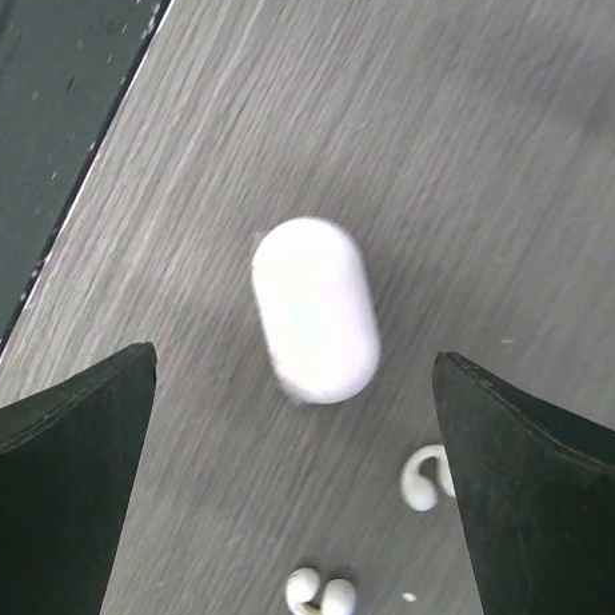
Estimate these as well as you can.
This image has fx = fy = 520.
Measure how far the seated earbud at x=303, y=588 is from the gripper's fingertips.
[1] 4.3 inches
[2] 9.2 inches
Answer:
1
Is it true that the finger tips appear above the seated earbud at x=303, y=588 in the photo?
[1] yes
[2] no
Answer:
1
